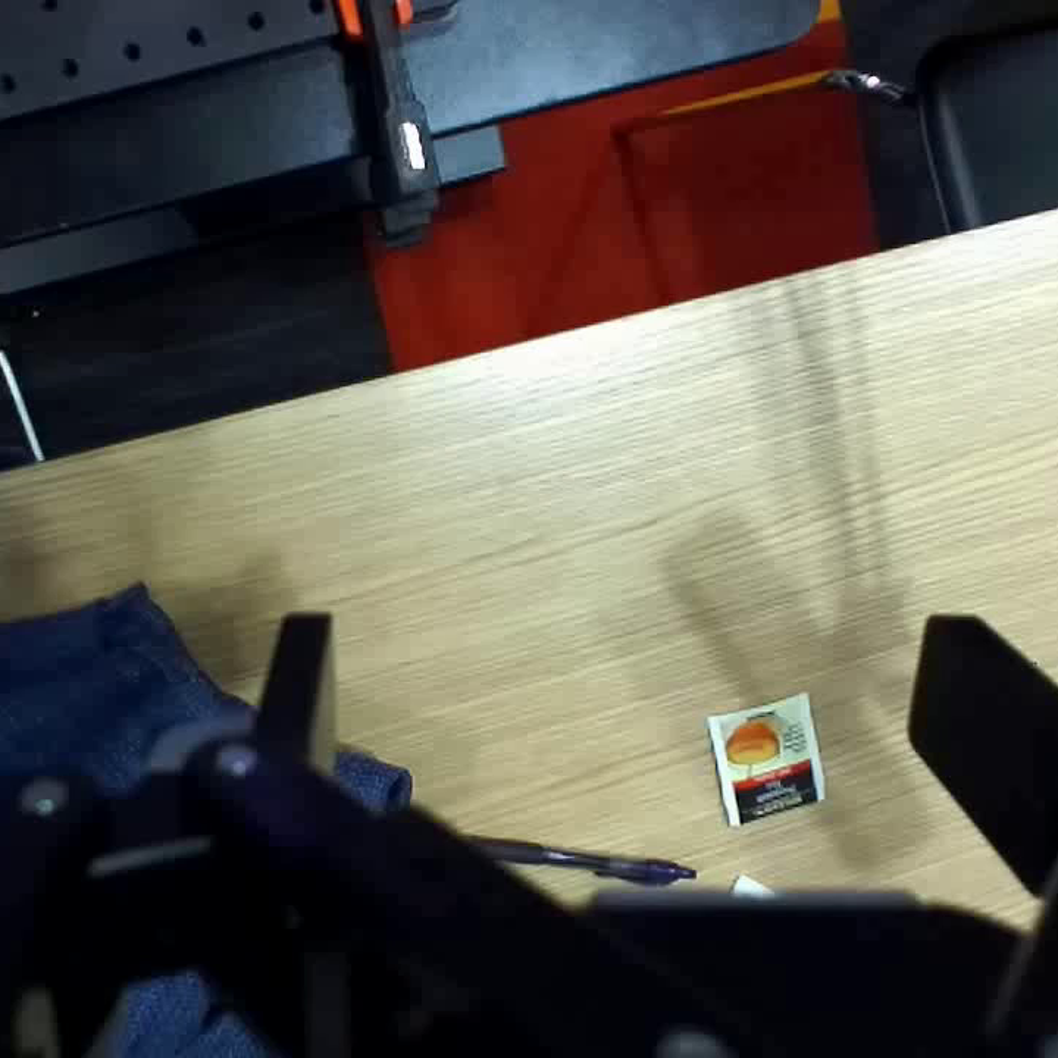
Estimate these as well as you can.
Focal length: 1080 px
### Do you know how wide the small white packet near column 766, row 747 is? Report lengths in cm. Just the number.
5.7

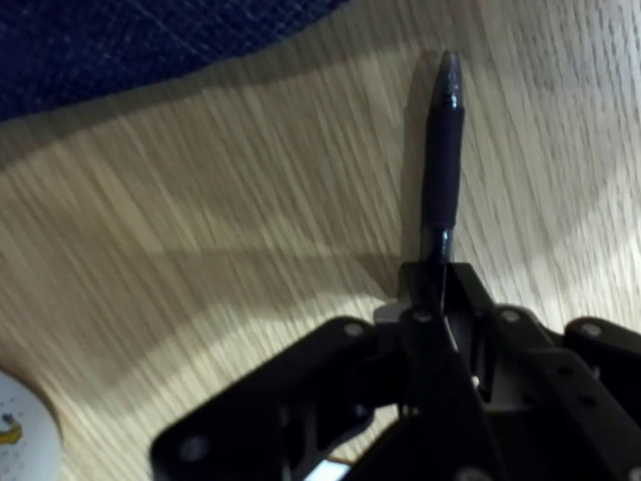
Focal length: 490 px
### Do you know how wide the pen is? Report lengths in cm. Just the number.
1.1

